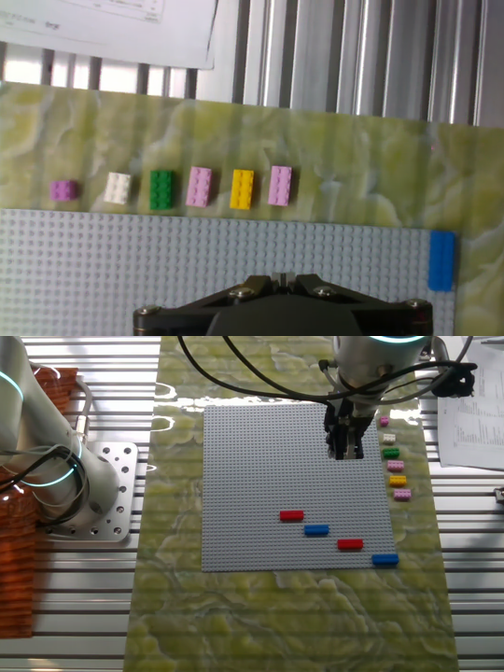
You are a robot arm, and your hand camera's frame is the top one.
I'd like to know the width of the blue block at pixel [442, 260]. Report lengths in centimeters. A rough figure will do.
2 cm

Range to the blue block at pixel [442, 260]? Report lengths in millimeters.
345 mm

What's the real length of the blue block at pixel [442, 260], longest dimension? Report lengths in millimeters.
47 mm

